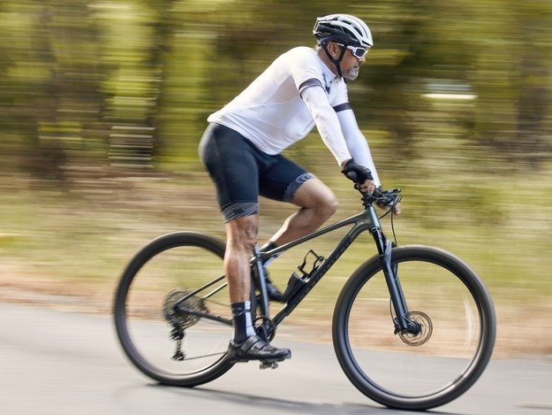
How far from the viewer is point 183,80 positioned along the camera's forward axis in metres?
8.86

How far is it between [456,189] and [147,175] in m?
3.03

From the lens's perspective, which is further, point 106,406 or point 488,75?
point 488,75

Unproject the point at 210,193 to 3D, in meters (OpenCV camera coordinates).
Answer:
(-0.60, -0.13, 8.59)

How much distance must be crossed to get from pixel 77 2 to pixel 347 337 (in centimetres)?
600

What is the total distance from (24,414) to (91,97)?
5638 mm

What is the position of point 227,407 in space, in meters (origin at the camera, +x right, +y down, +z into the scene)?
(-0.23, 0.94, 4.43)

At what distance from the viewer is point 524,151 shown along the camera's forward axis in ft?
25.5

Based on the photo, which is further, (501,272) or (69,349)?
(501,272)

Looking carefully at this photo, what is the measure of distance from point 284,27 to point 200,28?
0.88m

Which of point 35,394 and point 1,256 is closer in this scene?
point 35,394

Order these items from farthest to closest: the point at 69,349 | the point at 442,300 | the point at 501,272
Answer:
the point at 501,272 → the point at 69,349 → the point at 442,300

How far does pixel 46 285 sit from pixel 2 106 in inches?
141

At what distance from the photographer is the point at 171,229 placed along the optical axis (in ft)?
27.2

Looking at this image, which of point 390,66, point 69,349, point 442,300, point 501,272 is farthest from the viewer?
point 390,66

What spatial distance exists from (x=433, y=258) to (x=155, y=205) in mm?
4804

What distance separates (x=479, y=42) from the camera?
766cm

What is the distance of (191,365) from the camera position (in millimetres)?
4854

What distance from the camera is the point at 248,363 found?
5186mm

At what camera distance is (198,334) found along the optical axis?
4884 millimetres

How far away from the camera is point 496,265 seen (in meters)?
6.84

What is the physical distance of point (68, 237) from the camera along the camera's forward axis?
815 centimetres

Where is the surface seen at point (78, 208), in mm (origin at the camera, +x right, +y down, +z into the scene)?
(-1878, 8, 8970)
